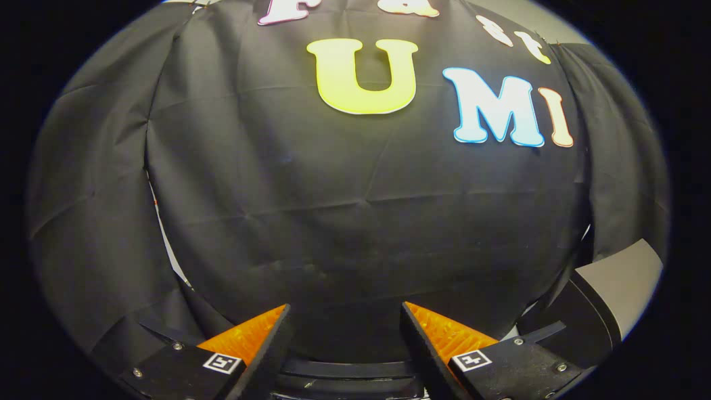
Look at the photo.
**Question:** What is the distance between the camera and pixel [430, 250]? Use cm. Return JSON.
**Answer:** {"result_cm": 67.3}

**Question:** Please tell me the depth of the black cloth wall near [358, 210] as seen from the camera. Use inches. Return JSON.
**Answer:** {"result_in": 24.6}

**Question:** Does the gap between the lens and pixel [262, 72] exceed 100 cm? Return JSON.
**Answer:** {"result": false}

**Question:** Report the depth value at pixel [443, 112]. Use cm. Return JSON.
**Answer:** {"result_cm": 59.3}

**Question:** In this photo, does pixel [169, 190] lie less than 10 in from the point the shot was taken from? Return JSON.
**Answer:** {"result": false}

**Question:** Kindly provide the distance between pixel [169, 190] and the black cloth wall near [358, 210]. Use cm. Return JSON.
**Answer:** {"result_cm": 54.5}

